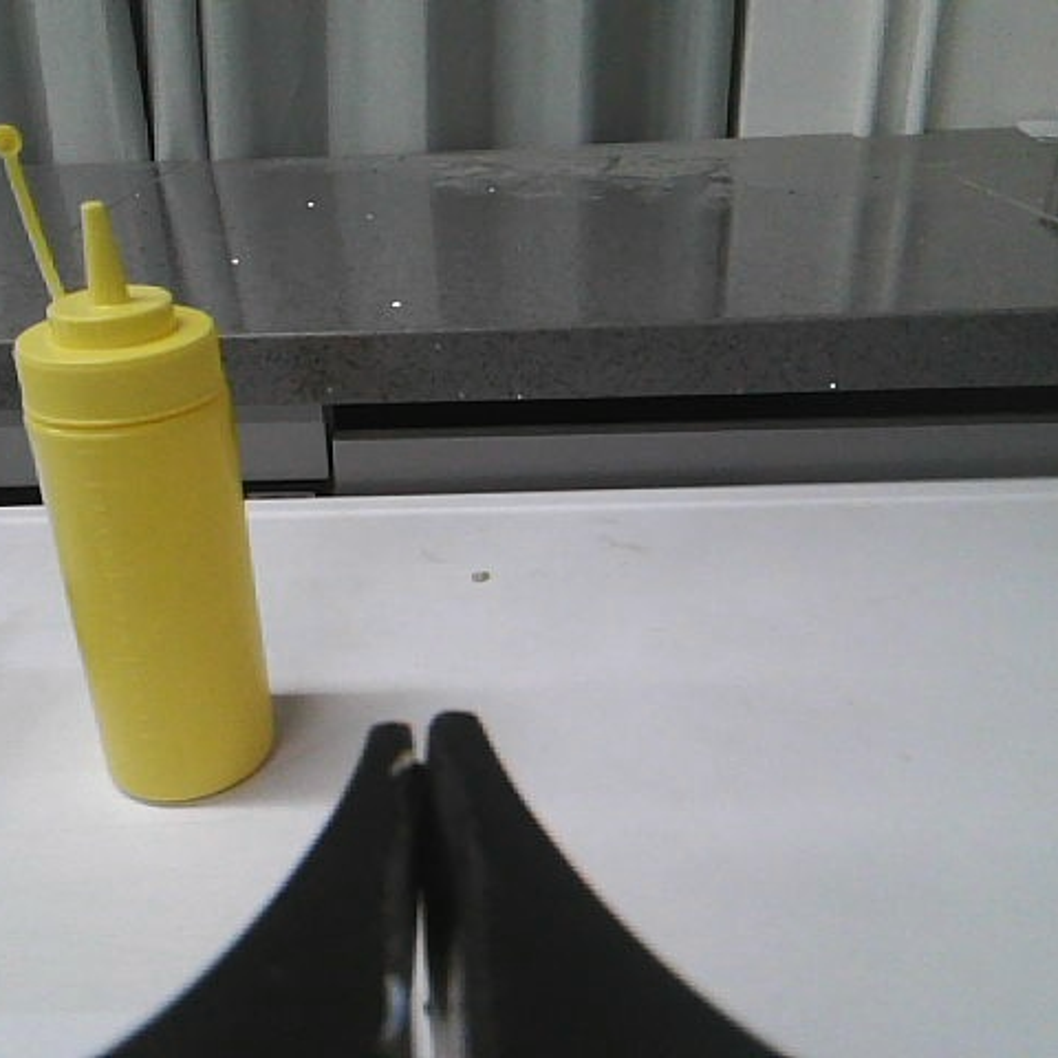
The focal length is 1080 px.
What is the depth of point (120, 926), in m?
0.337
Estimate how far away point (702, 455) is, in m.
0.594
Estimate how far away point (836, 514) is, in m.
0.556
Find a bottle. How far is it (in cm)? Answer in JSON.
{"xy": [128, 419], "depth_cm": 31.8}
